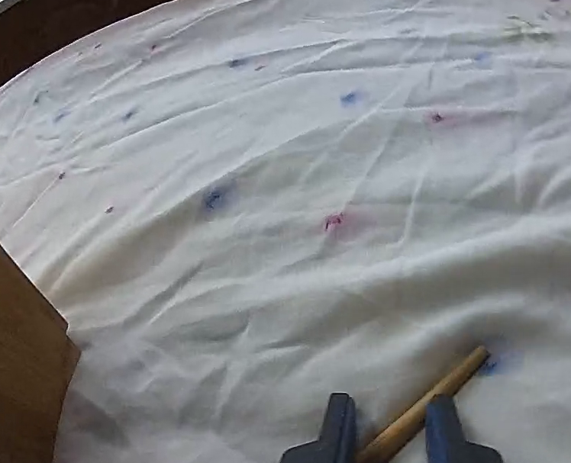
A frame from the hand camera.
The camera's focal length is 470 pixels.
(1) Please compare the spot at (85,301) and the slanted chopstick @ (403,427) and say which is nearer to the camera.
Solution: slanted chopstick @ (403,427)
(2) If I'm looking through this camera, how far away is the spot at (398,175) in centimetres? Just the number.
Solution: 17.9
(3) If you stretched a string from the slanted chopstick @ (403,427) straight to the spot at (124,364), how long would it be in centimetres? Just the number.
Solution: 9.9
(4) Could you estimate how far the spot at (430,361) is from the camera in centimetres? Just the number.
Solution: 12.5
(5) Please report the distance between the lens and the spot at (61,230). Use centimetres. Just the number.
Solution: 22.1
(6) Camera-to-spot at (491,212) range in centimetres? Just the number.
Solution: 15.4
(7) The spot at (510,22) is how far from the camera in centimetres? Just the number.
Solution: 24.5
